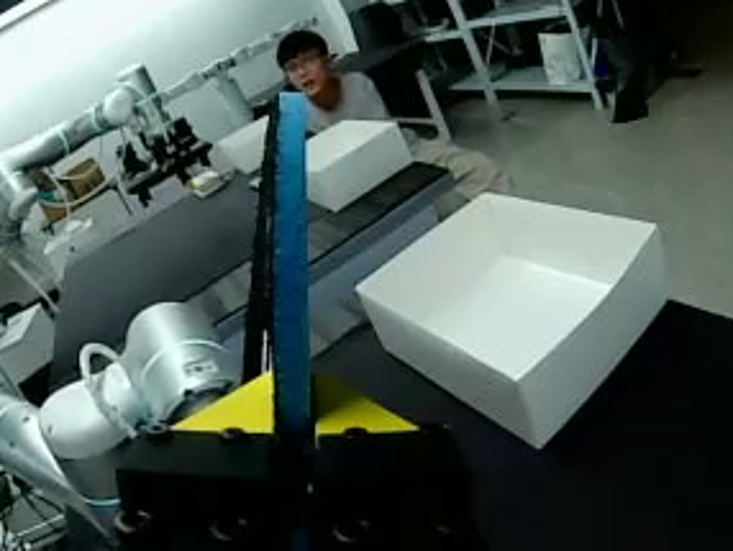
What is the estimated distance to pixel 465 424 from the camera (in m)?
0.73

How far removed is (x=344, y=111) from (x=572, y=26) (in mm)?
1918

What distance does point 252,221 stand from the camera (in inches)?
70.49

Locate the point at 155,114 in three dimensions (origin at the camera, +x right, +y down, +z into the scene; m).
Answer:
(-0.644, -0.483, 1.500)

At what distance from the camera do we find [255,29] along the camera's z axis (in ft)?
14.40

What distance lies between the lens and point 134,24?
3.94 metres

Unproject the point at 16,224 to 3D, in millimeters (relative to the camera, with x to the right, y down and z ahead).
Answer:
(-985, -111, 1293)

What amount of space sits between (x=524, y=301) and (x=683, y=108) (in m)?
2.71

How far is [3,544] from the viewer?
168.4 centimetres

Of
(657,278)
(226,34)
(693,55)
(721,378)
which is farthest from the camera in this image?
(226,34)

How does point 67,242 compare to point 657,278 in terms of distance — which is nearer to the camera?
point 657,278

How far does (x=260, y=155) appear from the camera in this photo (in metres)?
2.44

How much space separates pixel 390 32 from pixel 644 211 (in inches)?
115.51

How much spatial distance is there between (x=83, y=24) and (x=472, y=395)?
4554mm

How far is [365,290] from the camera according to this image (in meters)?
0.86

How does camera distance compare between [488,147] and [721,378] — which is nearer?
[721,378]

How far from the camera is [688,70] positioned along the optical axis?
3056mm

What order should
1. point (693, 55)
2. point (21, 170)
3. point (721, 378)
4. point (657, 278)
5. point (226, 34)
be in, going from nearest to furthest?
1. point (721, 378)
2. point (657, 278)
3. point (21, 170)
4. point (693, 55)
5. point (226, 34)

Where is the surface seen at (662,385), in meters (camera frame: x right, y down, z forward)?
(0.387, 0.158, 0.621)

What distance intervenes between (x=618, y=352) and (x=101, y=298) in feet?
5.52

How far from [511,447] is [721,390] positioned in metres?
0.28

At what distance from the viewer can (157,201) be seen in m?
3.48

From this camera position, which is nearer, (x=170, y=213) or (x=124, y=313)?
(x=124, y=313)
